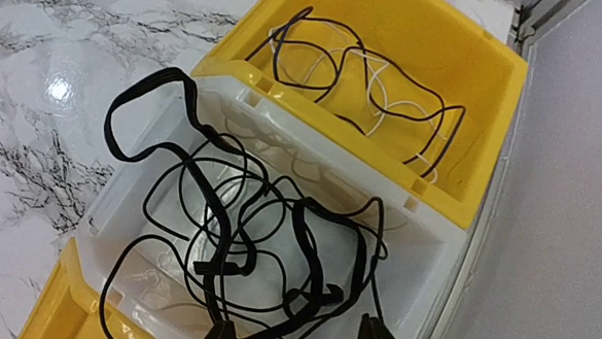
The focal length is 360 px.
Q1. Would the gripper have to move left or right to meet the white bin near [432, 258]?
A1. right

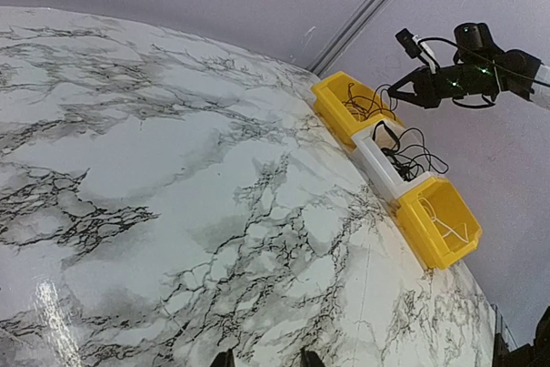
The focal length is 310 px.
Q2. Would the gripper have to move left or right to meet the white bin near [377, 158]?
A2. right

